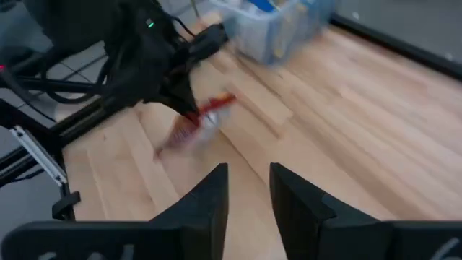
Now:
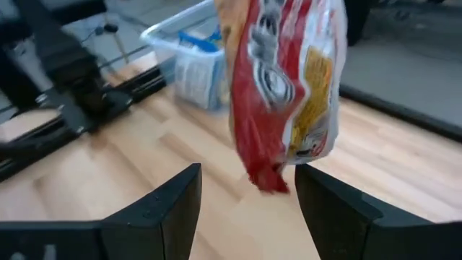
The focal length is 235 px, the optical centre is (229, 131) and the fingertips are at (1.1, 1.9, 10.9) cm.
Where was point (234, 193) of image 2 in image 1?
[276, 134]
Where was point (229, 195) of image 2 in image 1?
[271, 135]
